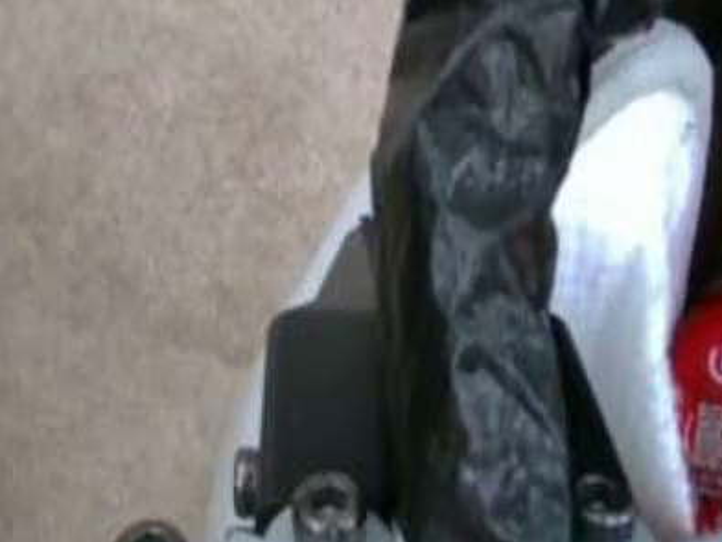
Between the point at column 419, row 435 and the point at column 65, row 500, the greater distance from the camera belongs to the point at column 65, row 500.
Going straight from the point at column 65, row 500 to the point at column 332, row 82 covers 0.288 meters.
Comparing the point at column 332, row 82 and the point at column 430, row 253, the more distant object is the point at column 332, row 82.
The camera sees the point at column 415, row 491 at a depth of 0.095 meters.
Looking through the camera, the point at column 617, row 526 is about 0.096 meters away.
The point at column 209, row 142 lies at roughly 0.556 meters from the camera.
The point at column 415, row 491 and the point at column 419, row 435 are 0.004 meters apart.
